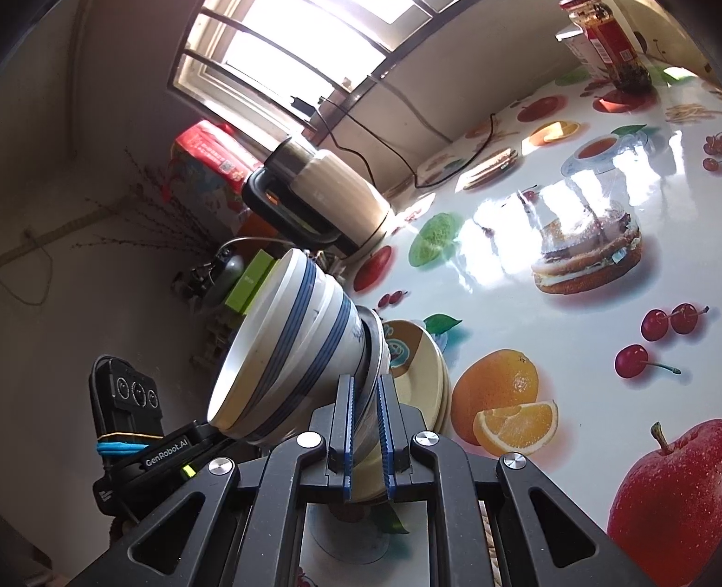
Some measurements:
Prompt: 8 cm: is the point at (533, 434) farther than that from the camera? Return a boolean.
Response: true

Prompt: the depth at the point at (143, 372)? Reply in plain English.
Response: The picture puts the point at (143, 372) at a depth of 85.4 cm.

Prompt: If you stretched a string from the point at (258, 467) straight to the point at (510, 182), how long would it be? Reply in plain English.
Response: The point at (258, 467) and the point at (510, 182) are 33.6 cm apart.

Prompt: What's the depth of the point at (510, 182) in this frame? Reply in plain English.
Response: Seen from the camera, the point at (510, 182) lies at a depth of 27.3 cm.

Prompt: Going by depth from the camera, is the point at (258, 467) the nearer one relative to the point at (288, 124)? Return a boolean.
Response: true

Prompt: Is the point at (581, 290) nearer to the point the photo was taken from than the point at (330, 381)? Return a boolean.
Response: false

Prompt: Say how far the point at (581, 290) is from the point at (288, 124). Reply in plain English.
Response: The segment joining the point at (581, 290) and the point at (288, 124) has a length of 75.0 cm.

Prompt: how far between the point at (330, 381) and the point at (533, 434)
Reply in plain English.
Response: The distance from the point at (330, 381) to the point at (533, 434) is 11.3 cm.

